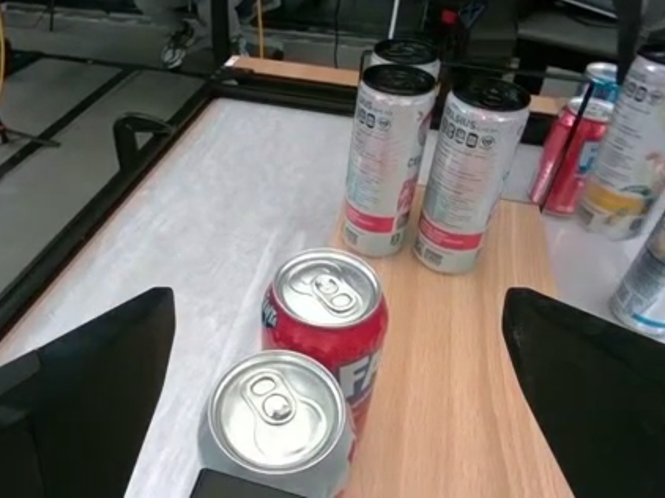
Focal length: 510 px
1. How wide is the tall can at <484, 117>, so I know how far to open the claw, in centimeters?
Roughly 5.2 cm.
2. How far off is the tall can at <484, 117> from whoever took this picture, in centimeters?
It's 33.9 cm away.
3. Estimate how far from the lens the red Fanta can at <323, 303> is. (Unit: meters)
0.247 m, roughly.
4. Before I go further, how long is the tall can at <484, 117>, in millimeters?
around 158 mm
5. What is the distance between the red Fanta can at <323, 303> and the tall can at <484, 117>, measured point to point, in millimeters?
About 182 mm.
